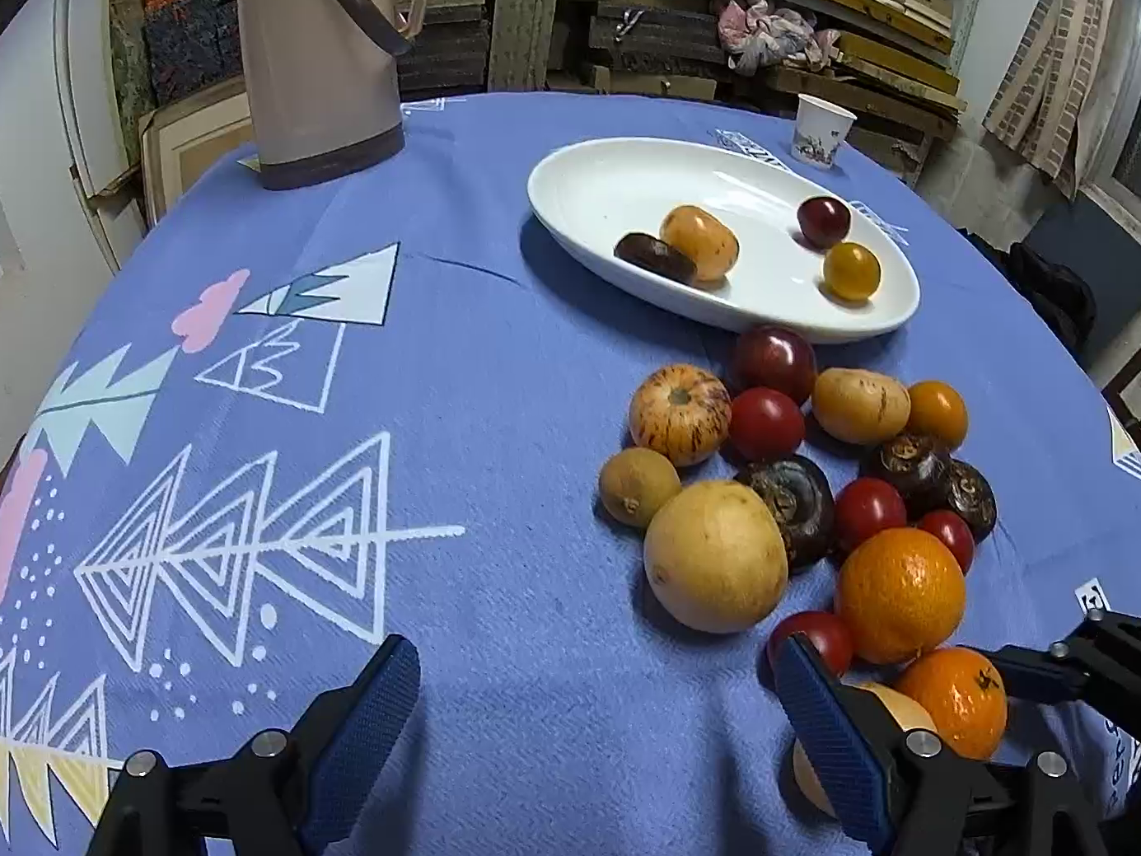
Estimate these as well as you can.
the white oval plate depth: 0.325m
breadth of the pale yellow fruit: 0.040m
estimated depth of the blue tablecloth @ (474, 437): 0.198m
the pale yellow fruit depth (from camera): 0.133m
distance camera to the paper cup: 0.425m
